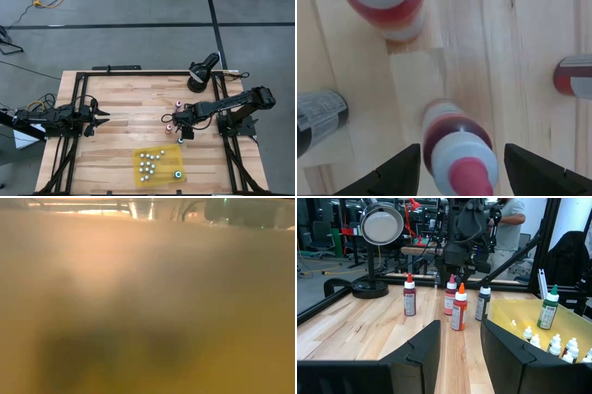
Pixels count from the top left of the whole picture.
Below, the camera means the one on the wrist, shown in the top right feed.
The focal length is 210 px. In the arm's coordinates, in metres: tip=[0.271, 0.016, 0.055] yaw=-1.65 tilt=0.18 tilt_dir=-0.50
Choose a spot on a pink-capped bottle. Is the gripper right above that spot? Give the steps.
Pink-capped bottle: pixel (458, 156)
Where the gripper would land: (462, 150)
Offset right in the picture ≈ -0.007 m
Offset up in the picture ≈ 0.008 m (as if seen from straight overhead; perspective puts the point's pixel below the landing spot)
Picture right, in the arm's axes = (cos(yaw), sin(yaw)) = (cos(-1.65), sin(-1.65)) = (-0.079, -0.997)
Picture up, in the arm's axes = (-sin(yaw), cos(yaw)) = (0.997, -0.079)
Move = offset right * picture right + offset up * picture up = -0.007 * (-0.079, -0.997) + 0.008 * (0.997, -0.079) = (0.009, 0.006) m
Target = tip + move = (0.271, 0.016) + (0.009, 0.006) = (0.280, 0.022) m
Distance to move = sqrt(0.009^2 + 0.006^2) = 0.011 m
Lined up (within 0.02 m)? 0.011 < 0.02, so yes
